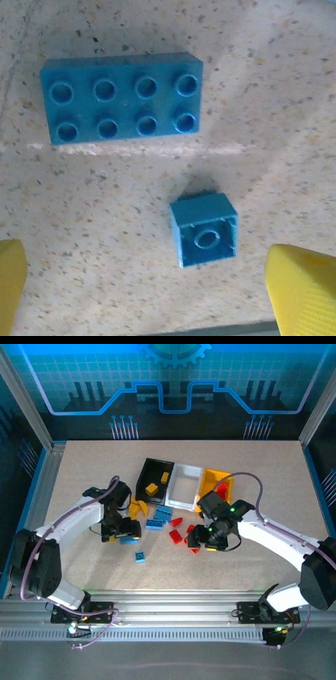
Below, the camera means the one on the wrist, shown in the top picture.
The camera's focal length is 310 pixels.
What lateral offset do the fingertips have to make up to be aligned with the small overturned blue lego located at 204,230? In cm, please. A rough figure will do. right 3 centimetres
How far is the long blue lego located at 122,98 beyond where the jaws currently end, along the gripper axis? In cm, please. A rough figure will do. approximately 5 centimetres
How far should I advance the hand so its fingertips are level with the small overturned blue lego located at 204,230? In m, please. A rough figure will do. approximately 0.05 metres
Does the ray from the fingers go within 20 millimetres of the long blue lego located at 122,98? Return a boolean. false
